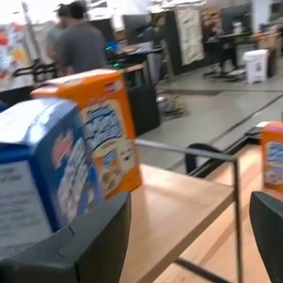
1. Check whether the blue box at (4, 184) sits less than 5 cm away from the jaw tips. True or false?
false
